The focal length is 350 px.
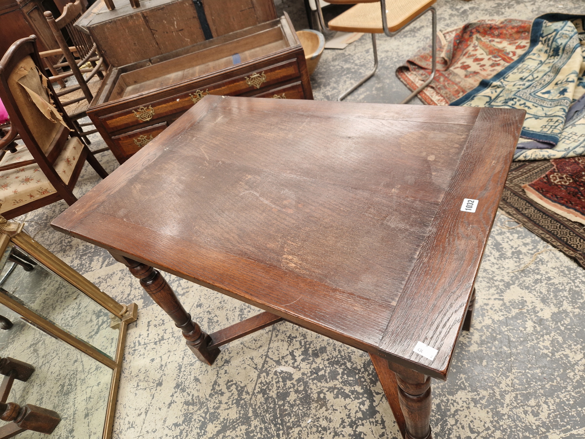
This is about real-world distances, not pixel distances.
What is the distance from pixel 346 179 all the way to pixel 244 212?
0.27m

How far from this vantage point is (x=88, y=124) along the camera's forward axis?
2.61 m

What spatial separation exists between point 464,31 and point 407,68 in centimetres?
58

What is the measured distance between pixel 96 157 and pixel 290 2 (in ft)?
9.74

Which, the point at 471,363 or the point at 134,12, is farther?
the point at 134,12

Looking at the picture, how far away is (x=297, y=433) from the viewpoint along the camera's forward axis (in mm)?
1190

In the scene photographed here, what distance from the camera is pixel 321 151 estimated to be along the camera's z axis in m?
0.99

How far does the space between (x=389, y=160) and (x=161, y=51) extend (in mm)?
2095

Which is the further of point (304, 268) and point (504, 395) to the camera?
point (504, 395)

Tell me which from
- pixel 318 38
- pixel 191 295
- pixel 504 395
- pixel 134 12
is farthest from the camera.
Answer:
pixel 318 38

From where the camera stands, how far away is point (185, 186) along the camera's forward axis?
1013 mm

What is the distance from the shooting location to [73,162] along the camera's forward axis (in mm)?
2059

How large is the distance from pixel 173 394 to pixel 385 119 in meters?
1.28

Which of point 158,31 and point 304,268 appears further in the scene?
point 158,31

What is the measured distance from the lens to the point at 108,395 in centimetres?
135

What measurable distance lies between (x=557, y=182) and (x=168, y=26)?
2417 mm

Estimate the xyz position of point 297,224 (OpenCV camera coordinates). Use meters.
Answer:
(0.01, 0.01, 0.81)

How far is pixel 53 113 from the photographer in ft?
6.38

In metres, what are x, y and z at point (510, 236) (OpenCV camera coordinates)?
(0.99, 0.08, 1.58)

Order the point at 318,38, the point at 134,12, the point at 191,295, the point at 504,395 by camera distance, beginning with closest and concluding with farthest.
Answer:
the point at 504,395 → the point at 191,295 → the point at 134,12 → the point at 318,38

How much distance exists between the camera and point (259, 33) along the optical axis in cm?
229

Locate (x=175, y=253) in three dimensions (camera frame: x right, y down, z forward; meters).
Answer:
(-0.27, 0.08, 0.82)

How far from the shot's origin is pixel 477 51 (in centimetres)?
265
